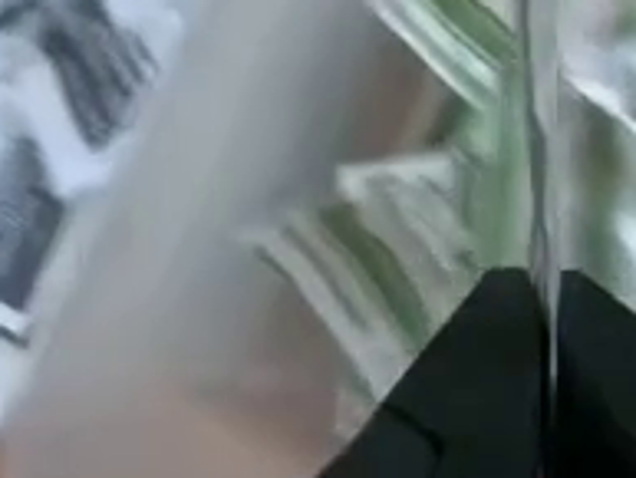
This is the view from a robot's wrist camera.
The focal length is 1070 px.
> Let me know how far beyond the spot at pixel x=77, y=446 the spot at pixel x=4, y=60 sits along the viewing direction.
2.6 inches
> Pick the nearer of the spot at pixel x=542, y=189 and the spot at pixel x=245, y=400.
The spot at pixel x=542, y=189
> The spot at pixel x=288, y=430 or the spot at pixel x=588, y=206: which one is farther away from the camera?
The spot at pixel x=288, y=430
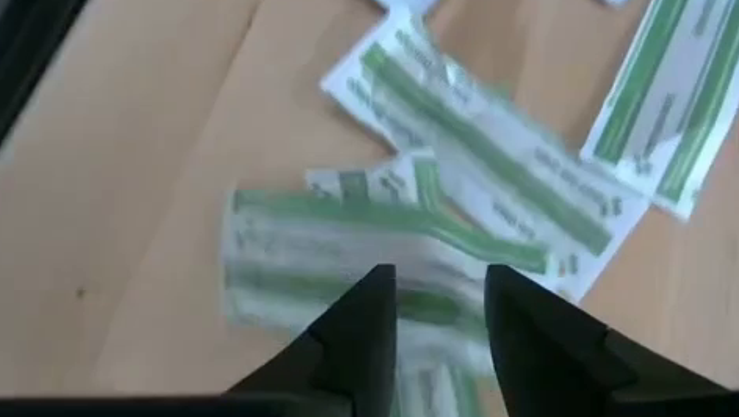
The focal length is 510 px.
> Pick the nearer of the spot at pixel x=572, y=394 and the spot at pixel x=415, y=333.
The spot at pixel x=572, y=394
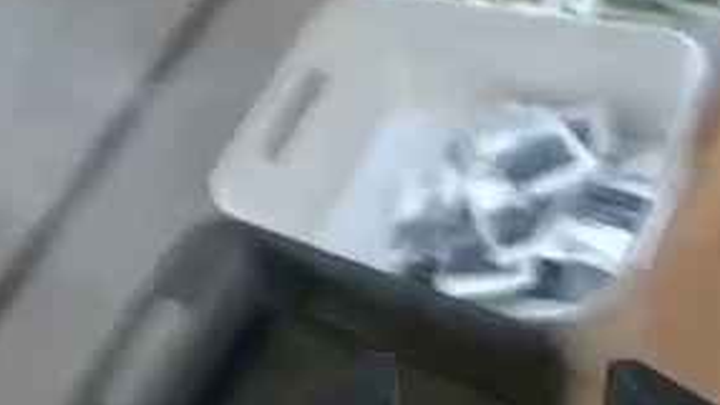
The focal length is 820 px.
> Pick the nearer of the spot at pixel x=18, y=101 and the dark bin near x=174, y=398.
The dark bin near x=174, y=398
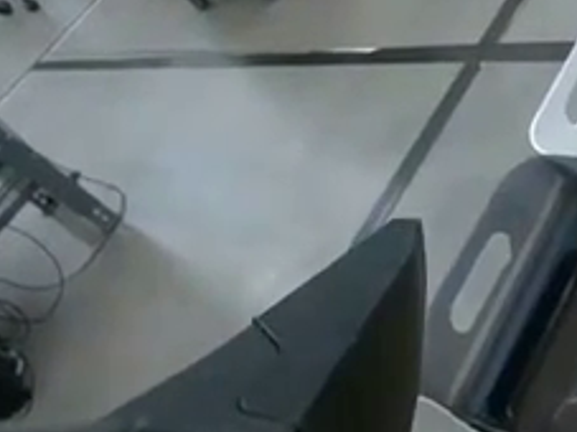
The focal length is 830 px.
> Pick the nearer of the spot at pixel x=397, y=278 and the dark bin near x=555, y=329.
The spot at pixel x=397, y=278
